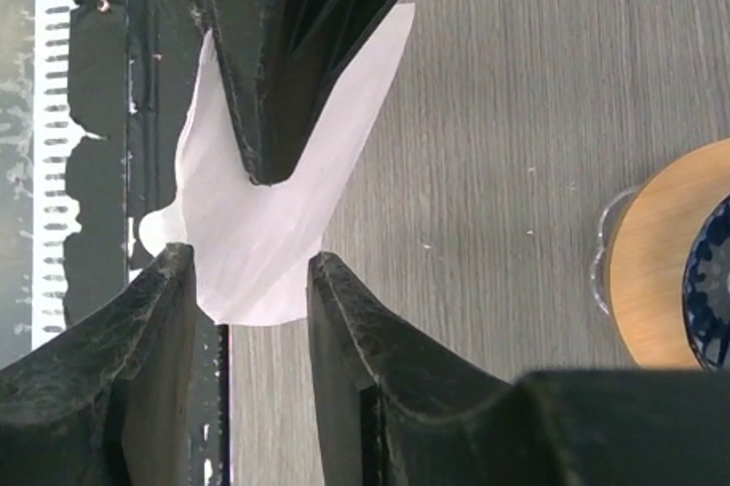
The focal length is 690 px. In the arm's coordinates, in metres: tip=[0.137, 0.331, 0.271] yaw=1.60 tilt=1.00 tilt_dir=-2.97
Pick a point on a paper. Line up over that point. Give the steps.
Paper: at (249, 227)
Where the gripper would land: (288, 263)
Error right in the picture ≈ -0.006 m
Error up in the picture ≈ 0.009 m
Picture right, in the arm's axes = (cos(yaw), sin(yaw)) = (cos(1.60), sin(1.60)) = (-0.029, 1.000)
Picture up, in the arm's axes = (-sin(yaw), cos(yaw)) = (-1.000, -0.029)
Move = error right × picture right + error up × picture up = -0.006 × (-0.029, 1.000) + 0.009 × (-1.000, -0.029) = (-0.009, -0.006) m
Target = tip + move = (0.137, 0.331) + (-0.009, -0.006) = (0.128, 0.325) m
Length of the move = √((-0.009)² + (-0.006)²) = 0.011 m
Lined up before moving (within 0.02 m)? 0.011 < 0.02, so yes
